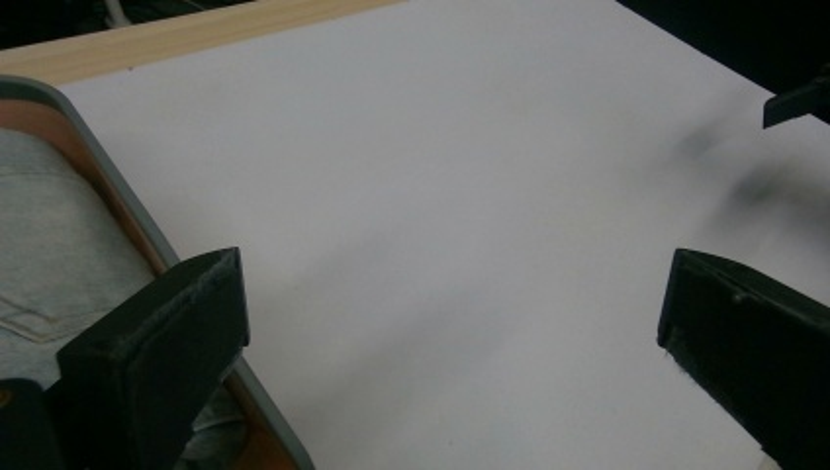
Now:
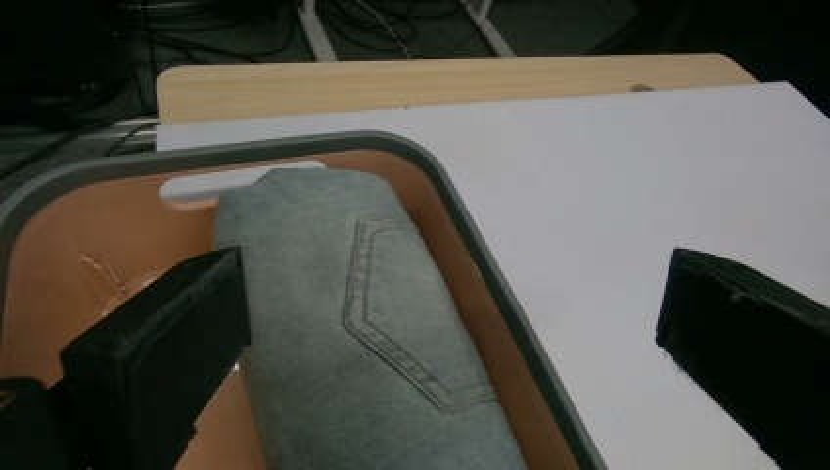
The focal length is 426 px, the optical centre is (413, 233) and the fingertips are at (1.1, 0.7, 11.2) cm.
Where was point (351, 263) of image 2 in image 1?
out of view
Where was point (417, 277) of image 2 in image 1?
[36, 216]
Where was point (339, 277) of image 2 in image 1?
out of view
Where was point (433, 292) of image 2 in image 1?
[57, 228]
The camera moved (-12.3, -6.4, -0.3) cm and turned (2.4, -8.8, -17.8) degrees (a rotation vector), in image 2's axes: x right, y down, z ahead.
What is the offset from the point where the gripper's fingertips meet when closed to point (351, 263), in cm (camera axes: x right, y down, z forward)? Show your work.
In image 1: out of view, so can't triangulate
Estimated depth ≈ 19.3 cm
Right of the camera = (x - centre x) * depth / focal length = (351 - 413) * 19.3 / 426 = -2.8 cm
Down from the camera = (y - centre y) * depth / focal length = (263 - 233) * 19.3 / 426 = 1.4 cm
From the fingertips = (right, down, depth) - fingertips = (-2.8, 1.4, 19.3) - (1.1, 0.7, 11.2) = (-3.9, 0.7, 8.1) cm
Would the fingertips close on that exact spot? no
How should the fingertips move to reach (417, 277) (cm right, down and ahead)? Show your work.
In image 1: (36, 216)
Lens distortion: small
With the camera's turn undone = (36, 216) rotated by (-2.4, 8.8, 17.8) degrees = (157, 142)
Parallax in x = 157 - 417 = -260 px
Pixels from centre = 157 - 413 = -256 px
Depth = (focal length * move right - pixels from centre * move ahead) / parallax = (426 * (-12.3) - (-256) * (-0.3)) / (-260) = (-5239.8 - 76.8) / (-260) = -5316.6 / (-260) = 20.4 cm
Right of the camera = (x - centre x) * depth / focal length = (417 - 413) * 20.4 / 426 = 0.2 cm
Down from the camera = (y - centre y) * depth / focal length = (277 - 233) * 20.4 / 426 = 2.1 cm
From the fingertips = (right, down, depth) - fingertips = (0.2, 2.1, 20.4) - (1.1, 0.7, 11.2) = (-0.9, 1.4, 9.2) cm
Would the fingertips close on that exact spot? no
